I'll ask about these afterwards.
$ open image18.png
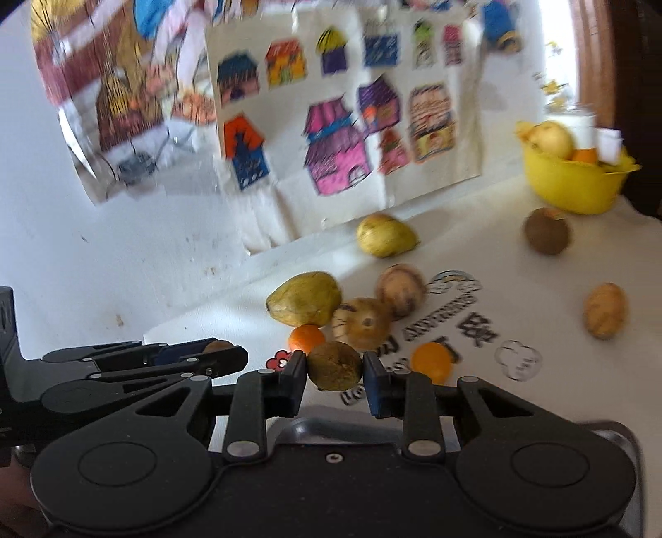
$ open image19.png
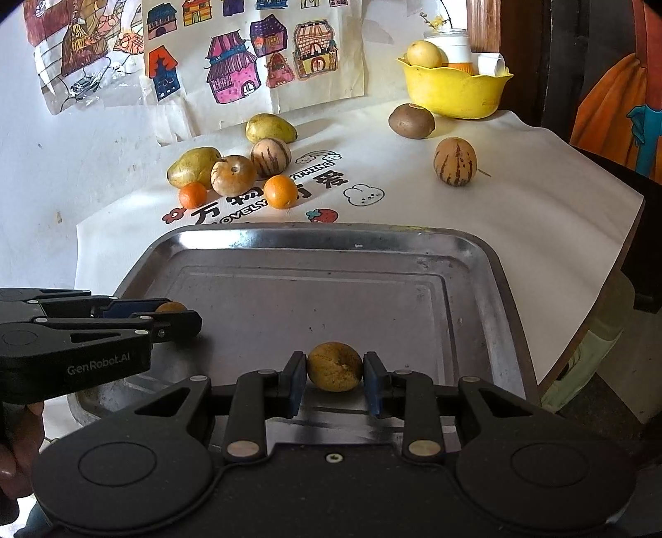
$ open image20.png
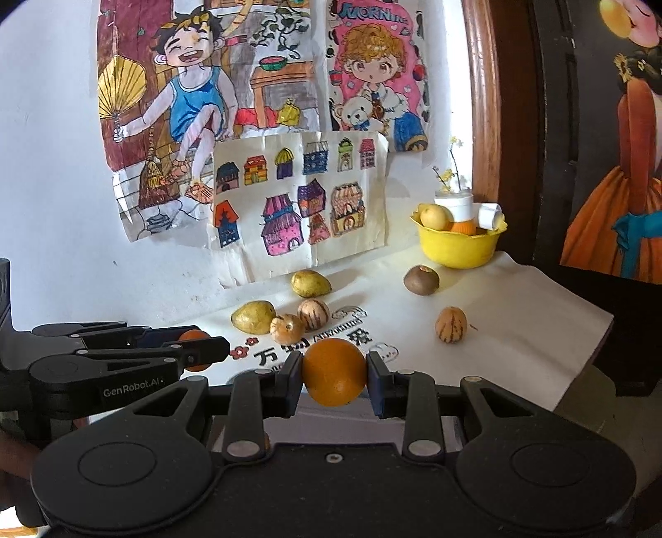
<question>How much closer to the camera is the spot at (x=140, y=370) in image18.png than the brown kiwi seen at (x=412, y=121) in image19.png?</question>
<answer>22.7 cm</answer>
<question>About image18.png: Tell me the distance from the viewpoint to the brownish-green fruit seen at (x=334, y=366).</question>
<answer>Approximately 13.1 cm</answer>
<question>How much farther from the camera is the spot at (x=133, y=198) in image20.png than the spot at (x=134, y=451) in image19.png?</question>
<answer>35.4 cm</answer>
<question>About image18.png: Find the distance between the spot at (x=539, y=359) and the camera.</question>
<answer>Approximately 22.6 cm</answer>
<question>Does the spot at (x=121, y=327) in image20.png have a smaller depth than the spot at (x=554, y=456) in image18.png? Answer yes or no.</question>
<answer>No</answer>
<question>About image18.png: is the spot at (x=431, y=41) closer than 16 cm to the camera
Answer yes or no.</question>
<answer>No</answer>
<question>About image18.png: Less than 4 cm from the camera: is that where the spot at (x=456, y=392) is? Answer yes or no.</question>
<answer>No</answer>
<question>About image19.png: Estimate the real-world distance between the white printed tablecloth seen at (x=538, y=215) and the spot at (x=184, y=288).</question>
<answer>Approximately 34.5 cm</answer>
